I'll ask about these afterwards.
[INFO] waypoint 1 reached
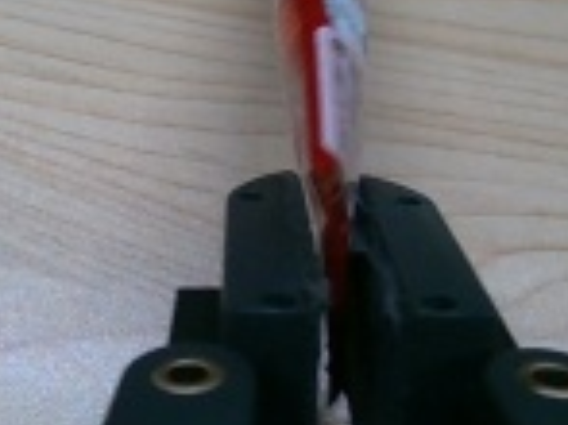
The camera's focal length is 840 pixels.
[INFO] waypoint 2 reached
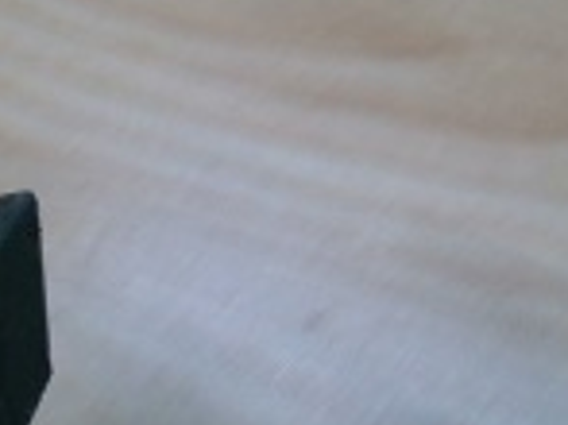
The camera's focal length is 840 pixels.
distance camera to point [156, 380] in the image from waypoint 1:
71 mm
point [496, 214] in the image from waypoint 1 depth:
141 mm
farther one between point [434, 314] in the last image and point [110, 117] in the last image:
point [110, 117] in the last image
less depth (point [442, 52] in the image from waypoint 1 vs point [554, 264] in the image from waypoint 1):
point [554, 264] in the image from waypoint 1
